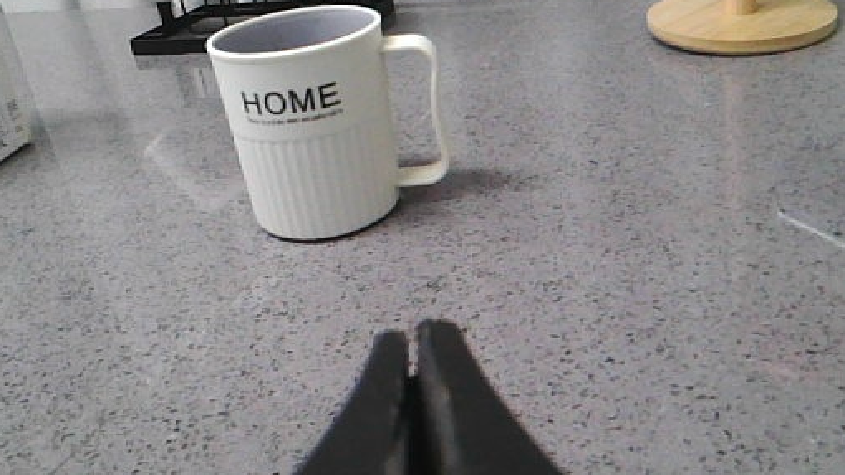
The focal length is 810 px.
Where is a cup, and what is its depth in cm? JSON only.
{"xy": [302, 75], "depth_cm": 35.1}
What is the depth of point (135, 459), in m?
0.278
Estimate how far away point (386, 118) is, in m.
0.393
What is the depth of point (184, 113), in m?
0.596
